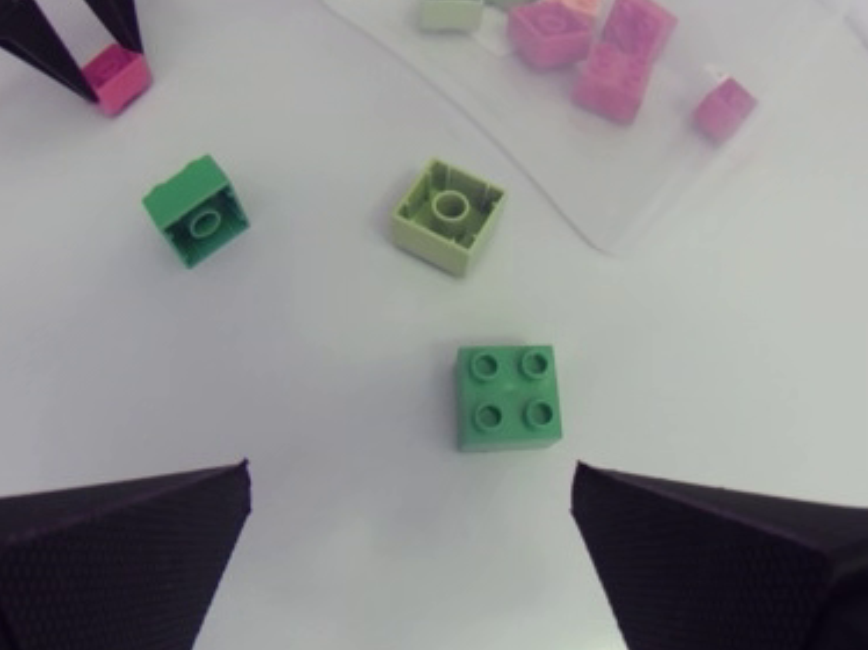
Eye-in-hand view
Tell me the width of the dark green four-stud brick seen at column 511, row 398 in the real world.
A. 59 mm
B. 190 mm
C. 106 mm
D. 33 mm
D
I want to know how far the light green brick seen at column 449, row 214 is from the camera.
A. 283 mm
B. 194 mm
C. 133 mm
D. 91 mm
B
What depth would a depth sensor at the camera report for the dark green four-stud brick seen at column 511, row 398?
A. 164 mm
B. 308 mm
A
